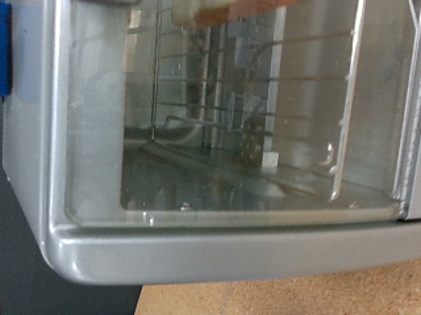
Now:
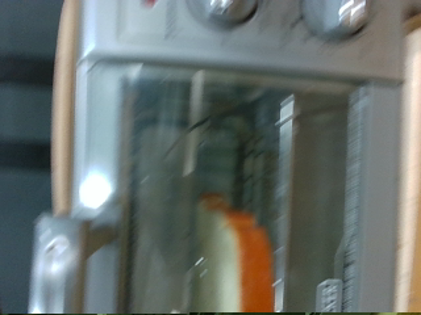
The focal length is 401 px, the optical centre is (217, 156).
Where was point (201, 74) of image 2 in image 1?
out of view
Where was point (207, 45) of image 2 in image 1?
out of view
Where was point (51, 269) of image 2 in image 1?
out of view
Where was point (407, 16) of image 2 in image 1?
out of view
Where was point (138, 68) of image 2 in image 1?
out of view
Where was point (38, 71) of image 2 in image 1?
out of view
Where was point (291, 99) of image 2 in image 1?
out of view
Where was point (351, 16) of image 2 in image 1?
out of view
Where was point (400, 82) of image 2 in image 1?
out of view
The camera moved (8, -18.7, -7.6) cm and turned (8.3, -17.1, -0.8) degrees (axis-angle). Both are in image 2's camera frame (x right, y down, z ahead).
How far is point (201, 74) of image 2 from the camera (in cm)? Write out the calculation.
Match in image 1: out of view, so can't triangulate
Estimated depth ≈ 21.6 cm
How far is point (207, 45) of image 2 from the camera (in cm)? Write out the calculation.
Match in image 1: out of view, so can't triangulate
Estimated depth ≈ 21.2 cm
